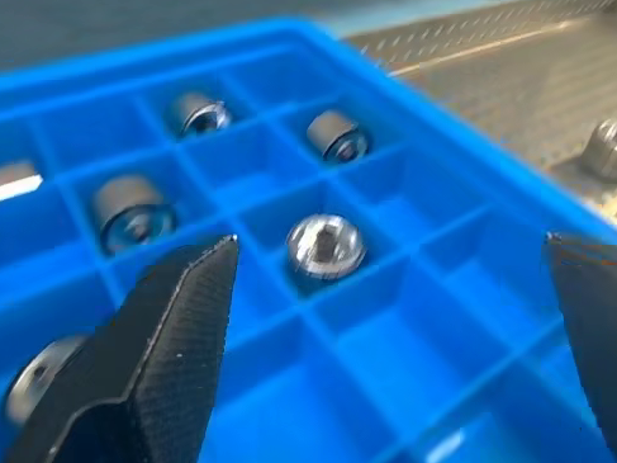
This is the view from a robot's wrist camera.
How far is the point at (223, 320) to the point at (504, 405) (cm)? About 12.9 centimetres.
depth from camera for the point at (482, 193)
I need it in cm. Close to 22.2 centimetres.
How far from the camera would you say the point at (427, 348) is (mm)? Roughly 204 millimetres from the viewpoint.
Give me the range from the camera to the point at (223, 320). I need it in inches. Its depth is about 3.7 inches.
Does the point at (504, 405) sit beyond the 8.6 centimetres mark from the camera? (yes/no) Yes.
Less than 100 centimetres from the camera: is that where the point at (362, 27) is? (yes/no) Yes.
